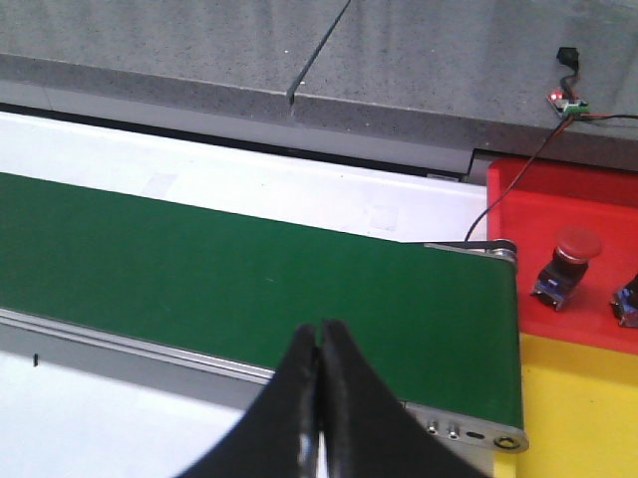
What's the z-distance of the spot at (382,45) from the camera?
679 millimeters
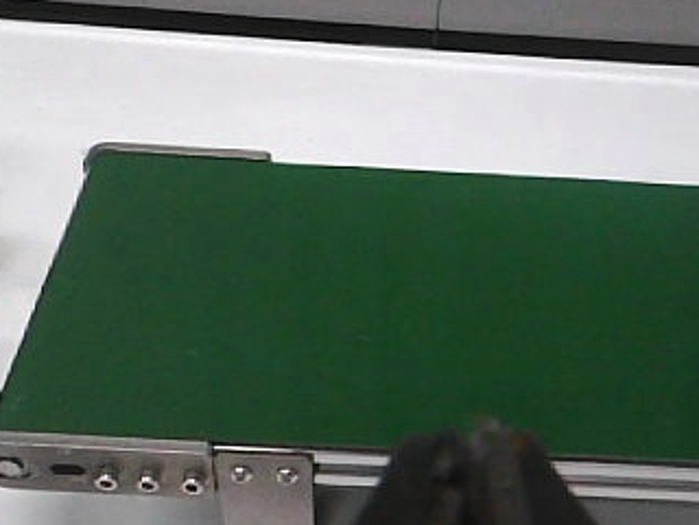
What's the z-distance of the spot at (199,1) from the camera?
652 millimeters
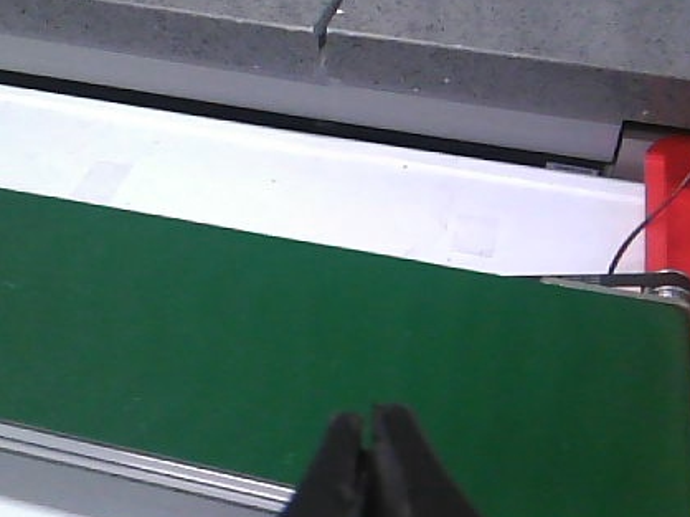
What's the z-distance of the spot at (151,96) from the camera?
675 millimeters
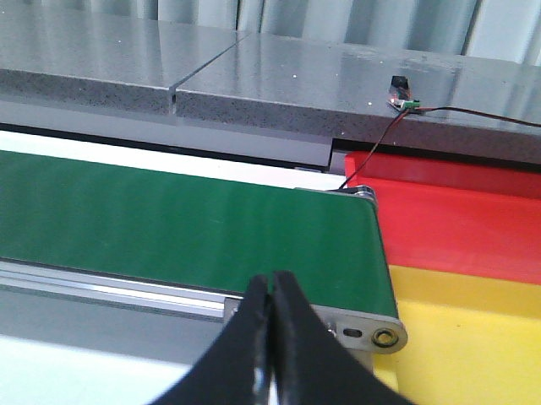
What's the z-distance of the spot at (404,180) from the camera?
578 millimeters
